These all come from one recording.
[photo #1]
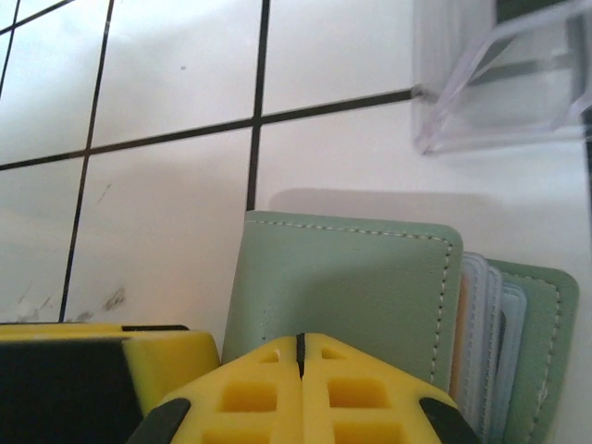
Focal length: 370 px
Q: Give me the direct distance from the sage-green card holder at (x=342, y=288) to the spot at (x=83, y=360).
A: 55 millimetres.
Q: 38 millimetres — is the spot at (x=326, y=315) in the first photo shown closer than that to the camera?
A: No.
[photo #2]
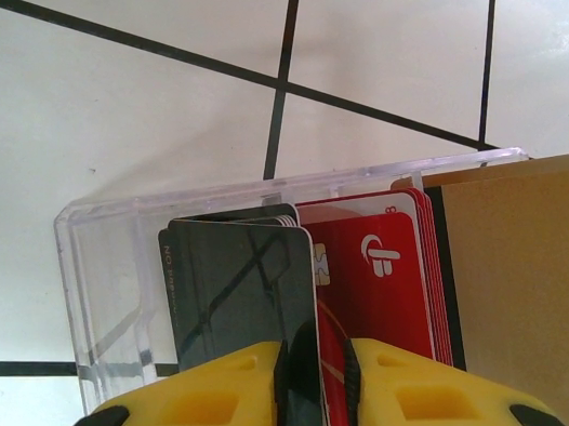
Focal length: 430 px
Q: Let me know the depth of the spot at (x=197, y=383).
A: 74 millimetres.
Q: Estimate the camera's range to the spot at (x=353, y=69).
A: 165 millimetres.
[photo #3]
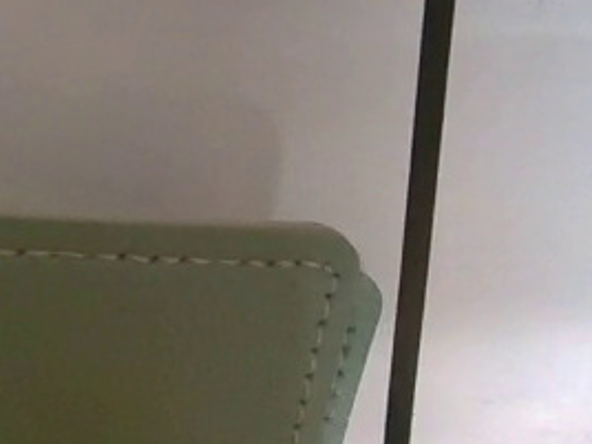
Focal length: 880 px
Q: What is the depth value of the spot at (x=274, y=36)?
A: 98 millimetres.
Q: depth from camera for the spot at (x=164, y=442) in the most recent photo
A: 83 millimetres.
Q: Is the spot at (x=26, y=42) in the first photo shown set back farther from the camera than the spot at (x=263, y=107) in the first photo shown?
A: Yes.
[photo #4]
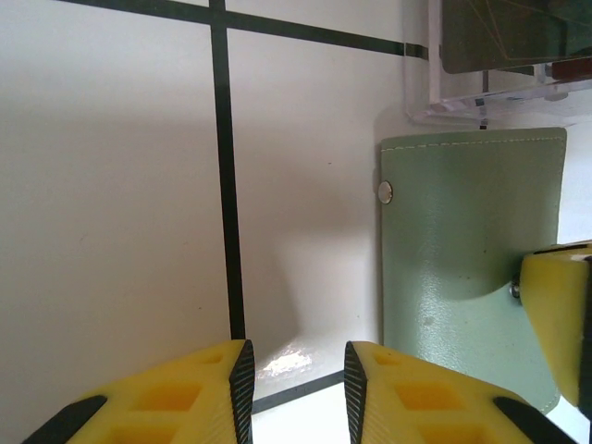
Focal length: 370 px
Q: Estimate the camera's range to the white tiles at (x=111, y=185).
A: 78 millimetres.
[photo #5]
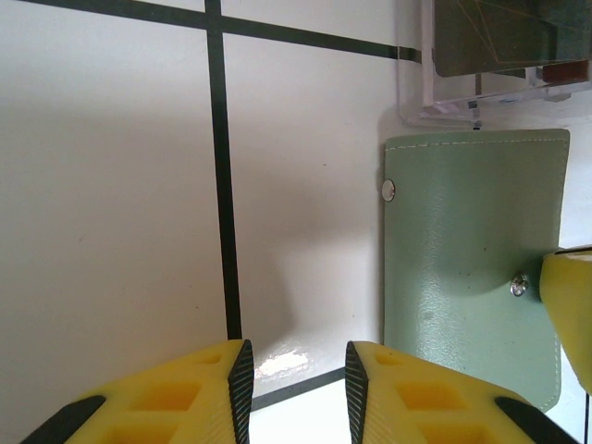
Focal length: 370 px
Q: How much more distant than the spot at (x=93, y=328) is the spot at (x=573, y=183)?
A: 94 millimetres.
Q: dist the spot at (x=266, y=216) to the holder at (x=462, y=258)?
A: 61 millimetres.
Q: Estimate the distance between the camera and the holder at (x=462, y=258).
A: 109 millimetres.
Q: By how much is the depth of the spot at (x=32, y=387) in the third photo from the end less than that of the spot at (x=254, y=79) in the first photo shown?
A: 49 millimetres.
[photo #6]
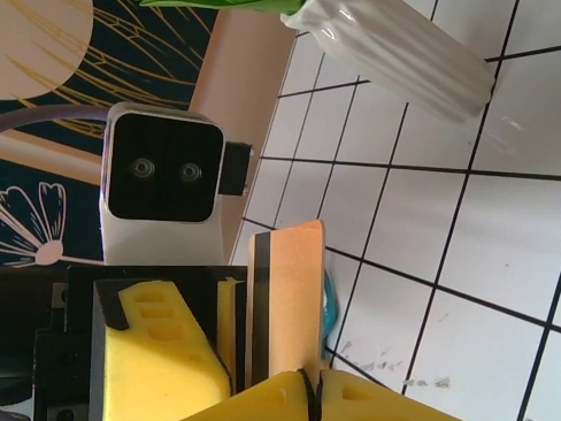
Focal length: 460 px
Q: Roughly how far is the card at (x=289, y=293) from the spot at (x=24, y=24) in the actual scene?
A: 673 millimetres.
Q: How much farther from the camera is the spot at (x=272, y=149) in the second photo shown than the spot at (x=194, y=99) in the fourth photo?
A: 67 millimetres.
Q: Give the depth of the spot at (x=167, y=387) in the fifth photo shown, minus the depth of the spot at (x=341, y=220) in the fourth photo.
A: -37 millimetres.
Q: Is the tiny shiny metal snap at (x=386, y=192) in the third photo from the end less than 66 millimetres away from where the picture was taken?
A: No.
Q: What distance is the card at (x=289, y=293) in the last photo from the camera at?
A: 104 millimetres.
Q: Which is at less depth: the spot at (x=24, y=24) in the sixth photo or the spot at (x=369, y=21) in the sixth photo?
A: The spot at (x=369, y=21) in the sixth photo.
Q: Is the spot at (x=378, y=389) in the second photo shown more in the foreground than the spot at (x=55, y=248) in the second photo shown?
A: Yes.
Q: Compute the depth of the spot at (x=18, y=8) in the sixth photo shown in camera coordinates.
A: 617 millimetres.
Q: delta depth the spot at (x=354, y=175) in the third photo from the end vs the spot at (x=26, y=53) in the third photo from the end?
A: 39 millimetres.
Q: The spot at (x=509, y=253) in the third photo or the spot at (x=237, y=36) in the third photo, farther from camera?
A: The spot at (x=509, y=253) in the third photo.
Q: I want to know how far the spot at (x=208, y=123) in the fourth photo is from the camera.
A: 86 millimetres.
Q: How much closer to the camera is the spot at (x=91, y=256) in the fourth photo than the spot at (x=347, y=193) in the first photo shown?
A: 27 millimetres.
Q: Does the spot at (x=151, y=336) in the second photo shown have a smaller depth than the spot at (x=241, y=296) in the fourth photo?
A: No.
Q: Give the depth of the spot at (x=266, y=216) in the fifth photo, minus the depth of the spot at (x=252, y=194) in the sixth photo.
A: -619 millimetres.
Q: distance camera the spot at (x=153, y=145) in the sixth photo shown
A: 178 millimetres.
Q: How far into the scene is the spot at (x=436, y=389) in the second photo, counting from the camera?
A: 70 millimetres.
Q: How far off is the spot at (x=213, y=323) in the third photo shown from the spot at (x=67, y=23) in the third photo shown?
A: 34 millimetres.
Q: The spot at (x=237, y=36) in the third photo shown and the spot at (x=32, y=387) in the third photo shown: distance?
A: 44 millimetres.
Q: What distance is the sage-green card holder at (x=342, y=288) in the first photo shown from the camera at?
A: 85 millimetres.
